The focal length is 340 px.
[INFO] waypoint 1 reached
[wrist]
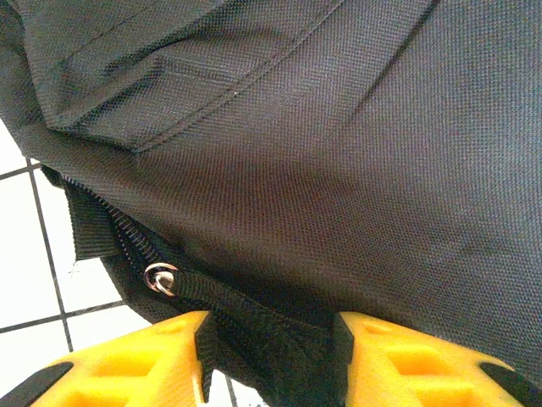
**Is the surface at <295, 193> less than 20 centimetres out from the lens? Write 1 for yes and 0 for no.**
1

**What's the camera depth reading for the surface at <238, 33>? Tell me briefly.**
Roughly 11.1 centimetres.

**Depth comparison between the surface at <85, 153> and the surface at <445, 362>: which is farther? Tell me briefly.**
The surface at <85, 153>, I'd say.

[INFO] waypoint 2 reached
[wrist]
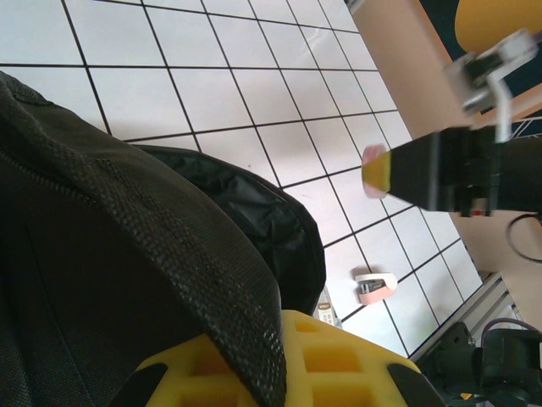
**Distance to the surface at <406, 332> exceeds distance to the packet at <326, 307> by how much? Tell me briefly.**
Looks like 7.1 centimetres.

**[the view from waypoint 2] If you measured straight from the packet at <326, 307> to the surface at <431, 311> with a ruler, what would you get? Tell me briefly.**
~23.6 centimetres

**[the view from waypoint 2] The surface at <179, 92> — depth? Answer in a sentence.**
The depth is 44.2 centimetres.

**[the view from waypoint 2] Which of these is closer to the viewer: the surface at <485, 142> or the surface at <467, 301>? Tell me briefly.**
the surface at <485, 142>

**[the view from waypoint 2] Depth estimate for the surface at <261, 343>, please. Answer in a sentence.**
It's 6.1 centimetres away.

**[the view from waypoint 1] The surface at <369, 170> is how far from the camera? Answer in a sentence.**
It's 10.6 centimetres away.

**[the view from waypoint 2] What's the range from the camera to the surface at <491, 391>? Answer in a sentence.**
The camera is 41.8 centimetres from the surface at <491, 391>.

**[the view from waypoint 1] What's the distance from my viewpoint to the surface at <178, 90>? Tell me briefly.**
Somewhere near 11.2 centimetres.

